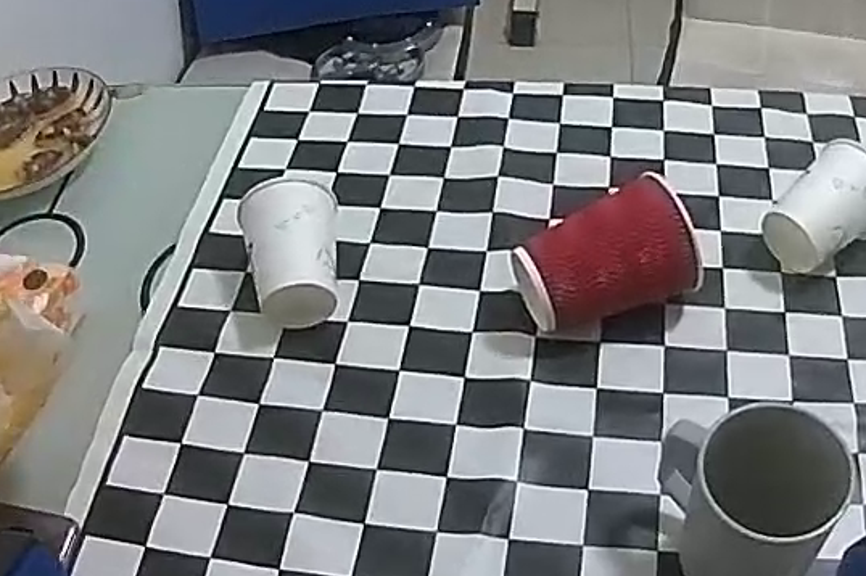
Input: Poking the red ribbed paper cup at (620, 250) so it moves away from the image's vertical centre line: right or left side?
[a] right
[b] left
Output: b
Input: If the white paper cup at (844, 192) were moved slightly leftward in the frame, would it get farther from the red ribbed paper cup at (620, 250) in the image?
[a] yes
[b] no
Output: b
